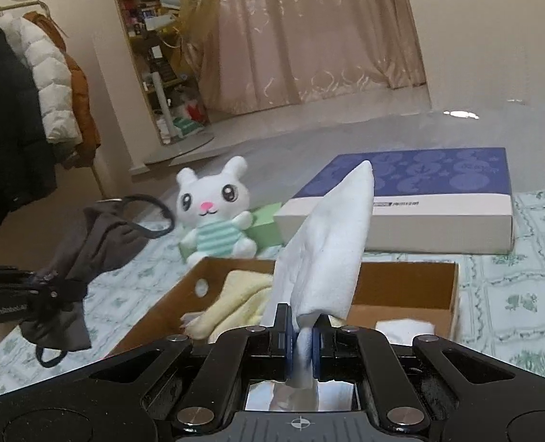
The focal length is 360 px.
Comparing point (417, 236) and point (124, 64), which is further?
point (124, 64)

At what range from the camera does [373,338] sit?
0.314 feet

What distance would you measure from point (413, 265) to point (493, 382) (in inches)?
11.72

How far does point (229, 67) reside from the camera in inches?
82.73

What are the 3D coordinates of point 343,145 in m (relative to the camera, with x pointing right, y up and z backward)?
(0.202, 0.219, -0.999)

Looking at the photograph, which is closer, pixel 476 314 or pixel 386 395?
pixel 386 395

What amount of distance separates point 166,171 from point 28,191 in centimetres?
80.5

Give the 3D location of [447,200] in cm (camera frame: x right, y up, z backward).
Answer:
(23.4, 2.9, -44.0)

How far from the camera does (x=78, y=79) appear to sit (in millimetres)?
1124

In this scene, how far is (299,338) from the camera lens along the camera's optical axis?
0.119 m

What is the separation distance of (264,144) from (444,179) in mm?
861

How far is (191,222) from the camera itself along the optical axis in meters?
0.569

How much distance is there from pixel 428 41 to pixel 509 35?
29.7 cm

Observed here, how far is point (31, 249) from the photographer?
4.261 feet

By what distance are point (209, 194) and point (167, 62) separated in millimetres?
1529

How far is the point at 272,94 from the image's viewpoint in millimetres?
2103

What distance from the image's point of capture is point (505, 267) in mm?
365

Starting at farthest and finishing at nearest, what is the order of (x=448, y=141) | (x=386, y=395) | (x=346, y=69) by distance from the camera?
(x=346, y=69), (x=448, y=141), (x=386, y=395)

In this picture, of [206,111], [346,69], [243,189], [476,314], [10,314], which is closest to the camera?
[10,314]

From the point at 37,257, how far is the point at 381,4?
80.97 inches

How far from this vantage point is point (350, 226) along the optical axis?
0.142 meters

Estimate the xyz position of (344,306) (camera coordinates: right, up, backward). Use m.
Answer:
(0.026, -0.031, -0.125)

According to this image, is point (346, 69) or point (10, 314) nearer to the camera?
point (10, 314)
